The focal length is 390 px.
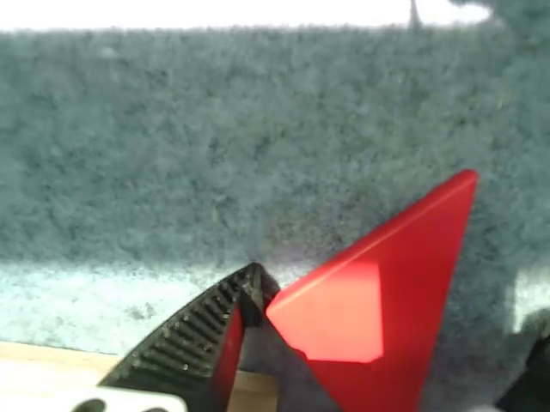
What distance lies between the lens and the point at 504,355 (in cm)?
11.9

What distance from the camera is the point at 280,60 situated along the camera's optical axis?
102mm

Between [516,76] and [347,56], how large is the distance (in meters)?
0.04

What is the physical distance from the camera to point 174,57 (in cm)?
10.4

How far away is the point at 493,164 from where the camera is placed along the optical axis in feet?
0.34

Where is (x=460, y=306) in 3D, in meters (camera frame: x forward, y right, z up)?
(0.115, 0.052, -0.030)

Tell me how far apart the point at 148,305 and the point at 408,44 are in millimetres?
106

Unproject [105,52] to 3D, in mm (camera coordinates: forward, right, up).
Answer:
(104, -48, 41)

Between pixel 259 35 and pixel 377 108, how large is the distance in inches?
1.43

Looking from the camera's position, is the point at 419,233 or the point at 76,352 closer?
the point at 419,233

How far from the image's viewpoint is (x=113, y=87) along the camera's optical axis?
106 millimetres

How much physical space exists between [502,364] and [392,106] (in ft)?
0.28

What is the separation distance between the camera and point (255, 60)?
10.2cm

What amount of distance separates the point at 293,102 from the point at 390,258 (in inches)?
1.93

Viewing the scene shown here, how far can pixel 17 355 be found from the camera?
4.80 inches

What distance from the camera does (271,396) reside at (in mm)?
117

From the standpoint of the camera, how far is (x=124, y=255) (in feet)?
0.39

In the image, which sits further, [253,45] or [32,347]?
[32,347]

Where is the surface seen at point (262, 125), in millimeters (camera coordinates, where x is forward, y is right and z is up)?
(106, -6, 22)

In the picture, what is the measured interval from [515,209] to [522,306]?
3.0cm
